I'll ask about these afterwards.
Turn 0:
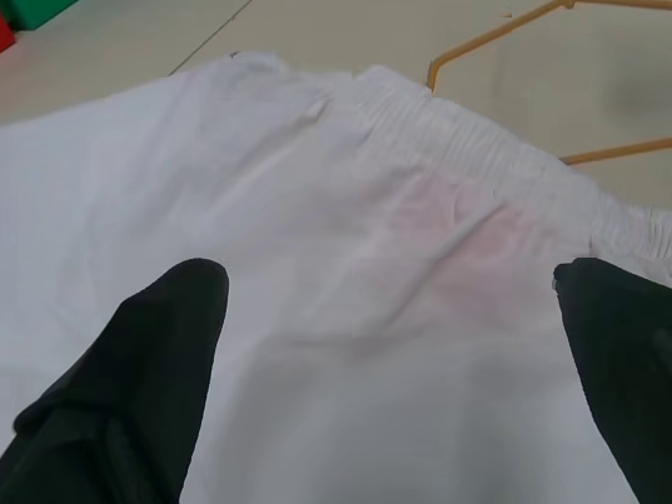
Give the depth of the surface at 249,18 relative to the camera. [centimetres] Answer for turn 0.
44.3 cm
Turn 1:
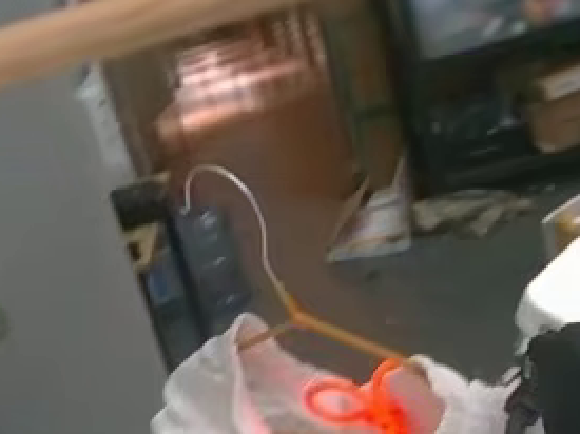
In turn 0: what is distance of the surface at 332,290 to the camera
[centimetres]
21.1 cm
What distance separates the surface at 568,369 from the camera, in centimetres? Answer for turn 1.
10.0 cm
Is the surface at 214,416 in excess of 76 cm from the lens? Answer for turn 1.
No
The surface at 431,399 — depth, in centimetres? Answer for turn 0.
18.0 cm
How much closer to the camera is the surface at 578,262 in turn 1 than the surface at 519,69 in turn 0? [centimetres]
6.9 cm
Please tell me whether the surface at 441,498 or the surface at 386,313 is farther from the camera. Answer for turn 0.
The surface at 386,313
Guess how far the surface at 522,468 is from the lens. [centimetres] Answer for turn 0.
15.9 cm
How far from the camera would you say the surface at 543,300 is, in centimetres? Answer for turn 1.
25.1 cm
